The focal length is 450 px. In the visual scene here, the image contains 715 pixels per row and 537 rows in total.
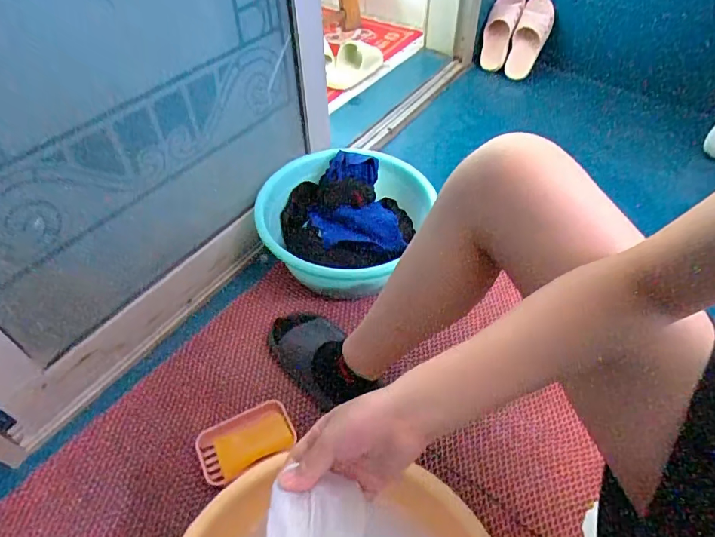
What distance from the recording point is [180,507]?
0.674 m

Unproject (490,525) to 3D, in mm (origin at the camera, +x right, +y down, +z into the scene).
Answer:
(174, 336, 591)

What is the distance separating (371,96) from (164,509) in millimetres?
1072

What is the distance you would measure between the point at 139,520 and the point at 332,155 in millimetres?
662

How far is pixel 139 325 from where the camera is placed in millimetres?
702

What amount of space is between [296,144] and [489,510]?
25.99 inches

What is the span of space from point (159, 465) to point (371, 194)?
22.73 inches

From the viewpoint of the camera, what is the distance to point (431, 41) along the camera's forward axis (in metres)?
1.486

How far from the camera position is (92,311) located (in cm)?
63.8

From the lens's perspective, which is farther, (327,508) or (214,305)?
(214,305)

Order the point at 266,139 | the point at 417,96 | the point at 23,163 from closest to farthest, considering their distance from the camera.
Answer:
1. the point at 23,163
2. the point at 266,139
3. the point at 417,96

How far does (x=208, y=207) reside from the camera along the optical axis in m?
0.753

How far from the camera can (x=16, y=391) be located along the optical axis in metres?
0.582

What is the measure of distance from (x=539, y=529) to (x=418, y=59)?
1.169 metres

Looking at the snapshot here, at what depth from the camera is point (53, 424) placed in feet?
2.063

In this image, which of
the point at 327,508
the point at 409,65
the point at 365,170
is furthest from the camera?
the point at 409,65

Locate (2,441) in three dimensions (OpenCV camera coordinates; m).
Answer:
(-0.457, 0.223, 0.582)

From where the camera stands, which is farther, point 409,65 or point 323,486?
point 409,65

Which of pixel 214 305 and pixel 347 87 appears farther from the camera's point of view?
pixel 347 87

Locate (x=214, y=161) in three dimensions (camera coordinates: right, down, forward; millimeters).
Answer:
(-225, -168, 710)

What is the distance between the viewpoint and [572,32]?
113.2 cm

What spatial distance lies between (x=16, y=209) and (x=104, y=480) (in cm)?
39.8

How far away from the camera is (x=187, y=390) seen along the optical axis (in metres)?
0.735
